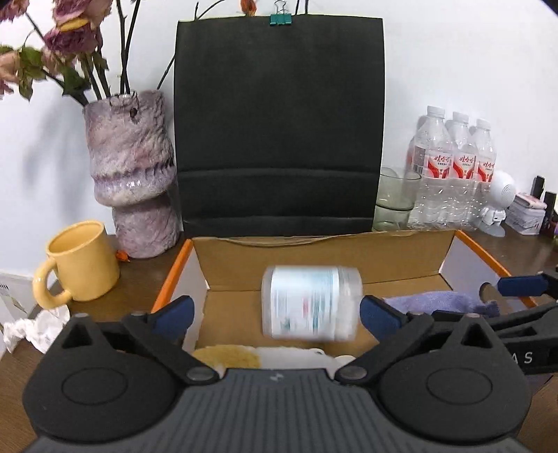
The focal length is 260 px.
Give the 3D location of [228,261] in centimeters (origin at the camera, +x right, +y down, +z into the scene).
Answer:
(-5.3, 2.9, 27.8)

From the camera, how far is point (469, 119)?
1.218ft

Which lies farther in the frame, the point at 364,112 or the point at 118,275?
the point at 118,275

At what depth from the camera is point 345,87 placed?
259 mm

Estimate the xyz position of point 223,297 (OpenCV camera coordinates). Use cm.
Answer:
(-6.2, 7.2, 28.6)

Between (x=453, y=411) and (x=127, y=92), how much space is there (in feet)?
1.23

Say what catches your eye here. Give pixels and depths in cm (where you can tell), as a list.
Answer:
- paper bag (279, 122): 28.2 cm
- cardboard box (349, 254): 28.2 cm
- clear plastic jar (310, 301)

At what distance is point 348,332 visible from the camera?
8.20 inches

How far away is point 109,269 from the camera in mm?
291

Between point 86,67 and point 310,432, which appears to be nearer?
point 310,432

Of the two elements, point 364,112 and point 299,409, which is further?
point 364,112

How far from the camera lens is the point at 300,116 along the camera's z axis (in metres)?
0.28

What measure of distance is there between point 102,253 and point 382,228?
41.6cm

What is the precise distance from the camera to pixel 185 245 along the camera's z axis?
0.25 meters

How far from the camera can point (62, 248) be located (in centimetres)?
27.2

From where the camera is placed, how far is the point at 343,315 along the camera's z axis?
0.685 ft

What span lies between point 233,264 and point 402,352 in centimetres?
23.1

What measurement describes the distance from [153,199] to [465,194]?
0.53 meters
